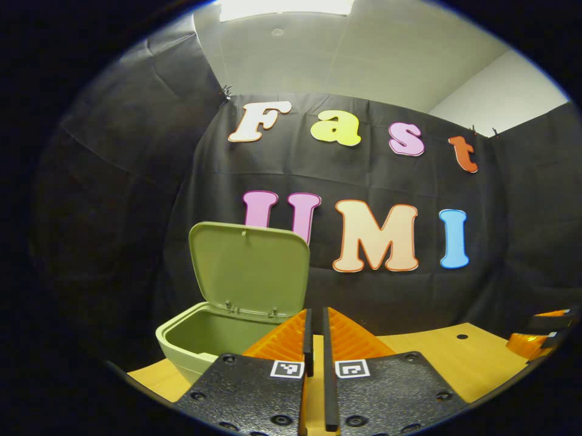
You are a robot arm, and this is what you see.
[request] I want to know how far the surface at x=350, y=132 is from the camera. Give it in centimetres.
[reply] 75 centimetres or so.
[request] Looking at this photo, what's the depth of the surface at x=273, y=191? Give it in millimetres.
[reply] Looks like 731 millimetres.
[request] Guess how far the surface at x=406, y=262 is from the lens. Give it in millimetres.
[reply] It's about 613 millimetres away.
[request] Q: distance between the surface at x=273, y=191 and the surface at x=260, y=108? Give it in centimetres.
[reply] 51 centimetres or so.
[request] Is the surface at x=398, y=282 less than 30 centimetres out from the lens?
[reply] nope
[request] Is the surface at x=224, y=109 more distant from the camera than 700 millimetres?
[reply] yep
